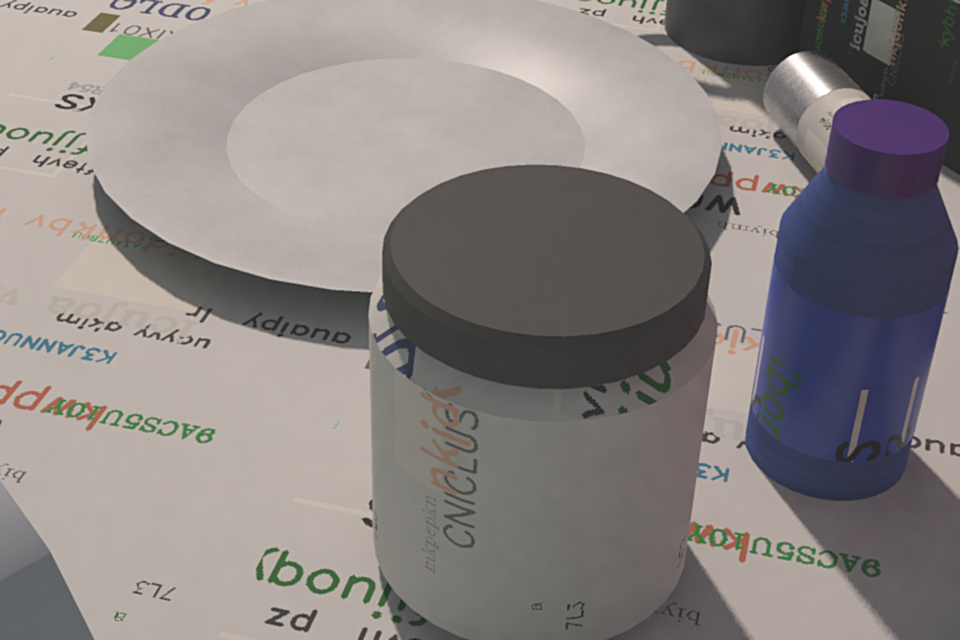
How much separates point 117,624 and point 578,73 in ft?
1.093

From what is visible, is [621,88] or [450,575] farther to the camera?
[621,88]

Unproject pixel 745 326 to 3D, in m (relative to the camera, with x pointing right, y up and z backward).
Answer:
(0.089, -0.002, -0.523)

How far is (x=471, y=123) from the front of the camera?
24.57 inches

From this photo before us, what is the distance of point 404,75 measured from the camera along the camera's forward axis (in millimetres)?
656

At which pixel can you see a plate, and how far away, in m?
(378, 122), 0.623 m

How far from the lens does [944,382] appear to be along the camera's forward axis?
1.643 feet

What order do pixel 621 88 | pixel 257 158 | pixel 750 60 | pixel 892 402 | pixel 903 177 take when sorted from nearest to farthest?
pixel 903 177, pixel 892 402, pixel 257 158, pixel 621 88, pixel 750 60

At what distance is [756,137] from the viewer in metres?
0.629

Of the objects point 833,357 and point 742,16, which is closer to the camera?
point 833,357

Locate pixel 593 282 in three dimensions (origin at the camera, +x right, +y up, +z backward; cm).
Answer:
(2.6, 0.9, -36.2)

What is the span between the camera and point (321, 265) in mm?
523

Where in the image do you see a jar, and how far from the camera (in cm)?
(538, 401), 35.3 cm

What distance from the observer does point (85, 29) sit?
0.693 meters

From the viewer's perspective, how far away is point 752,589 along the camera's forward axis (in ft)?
1.390

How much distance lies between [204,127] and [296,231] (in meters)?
0.088

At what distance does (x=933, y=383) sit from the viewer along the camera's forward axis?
50.0cm

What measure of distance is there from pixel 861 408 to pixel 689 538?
0.197 ft

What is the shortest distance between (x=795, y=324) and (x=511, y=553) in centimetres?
10.9
